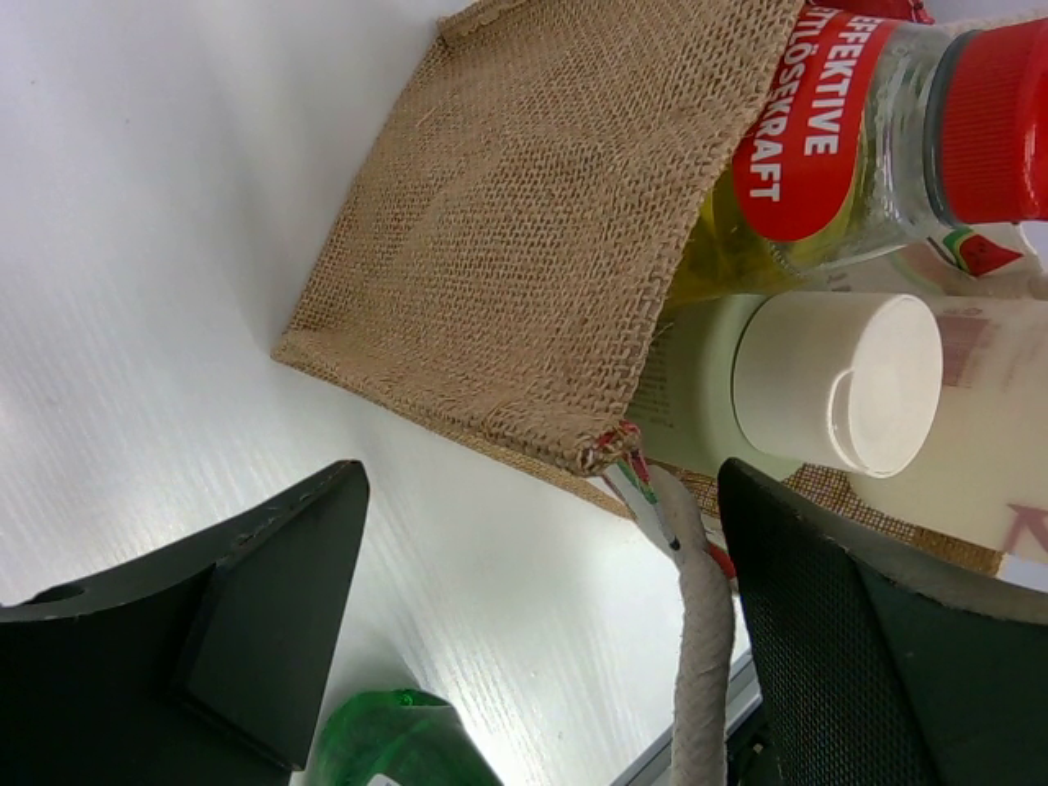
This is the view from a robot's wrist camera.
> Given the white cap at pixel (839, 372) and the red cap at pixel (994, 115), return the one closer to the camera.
red cap
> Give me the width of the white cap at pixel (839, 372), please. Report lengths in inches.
2.2
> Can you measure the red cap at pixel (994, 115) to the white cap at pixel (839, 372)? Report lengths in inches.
2.6
